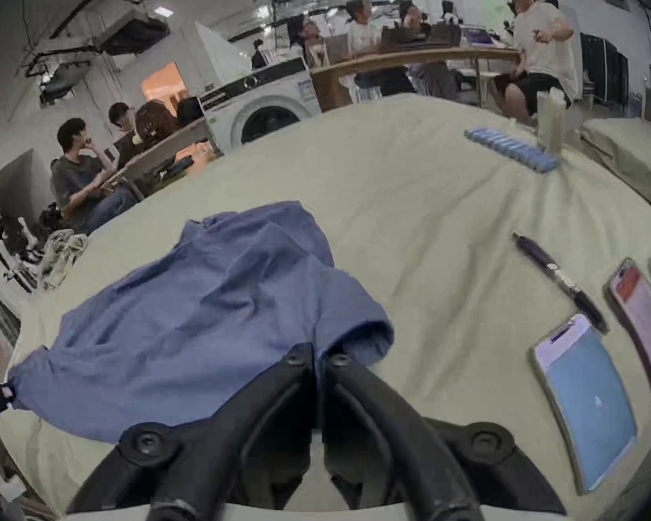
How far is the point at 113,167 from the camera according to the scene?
3.513 ft

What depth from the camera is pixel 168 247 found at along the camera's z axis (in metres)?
0.391

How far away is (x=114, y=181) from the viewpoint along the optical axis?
1091 millimetres

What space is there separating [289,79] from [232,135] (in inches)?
16.64

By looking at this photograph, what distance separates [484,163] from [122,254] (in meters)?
0.810

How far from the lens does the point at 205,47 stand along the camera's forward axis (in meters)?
3.446

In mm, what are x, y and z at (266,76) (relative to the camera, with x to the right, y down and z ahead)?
(-280, -898, 901)

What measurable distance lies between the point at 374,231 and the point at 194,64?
21.145 feet

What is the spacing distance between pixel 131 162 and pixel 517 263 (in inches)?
67.07

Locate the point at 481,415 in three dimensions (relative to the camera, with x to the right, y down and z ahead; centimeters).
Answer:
(10.8, 10.8, 11.8)

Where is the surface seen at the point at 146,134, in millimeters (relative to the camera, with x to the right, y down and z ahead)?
(-1022, -702, 966)

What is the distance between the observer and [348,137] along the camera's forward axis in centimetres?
51.8

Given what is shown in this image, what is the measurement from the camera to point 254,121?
106.5cm

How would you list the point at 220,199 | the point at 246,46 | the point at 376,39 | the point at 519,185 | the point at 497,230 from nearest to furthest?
the point at 497,230 → the point at 519,185 → the point at 220,199 → the point at 376,39 → the point at 246,46

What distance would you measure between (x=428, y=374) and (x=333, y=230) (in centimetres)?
19.4

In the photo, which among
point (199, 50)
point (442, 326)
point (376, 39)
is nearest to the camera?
point (442, 326)

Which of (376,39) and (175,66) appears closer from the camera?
(376,39)

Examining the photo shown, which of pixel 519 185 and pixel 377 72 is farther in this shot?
pixel 377 72

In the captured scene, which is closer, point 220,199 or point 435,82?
point 220,199

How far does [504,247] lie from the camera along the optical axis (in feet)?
0.659

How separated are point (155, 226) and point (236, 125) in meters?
0.823

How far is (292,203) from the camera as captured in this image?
30.2 cm

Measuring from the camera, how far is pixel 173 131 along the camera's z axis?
1.035 metres
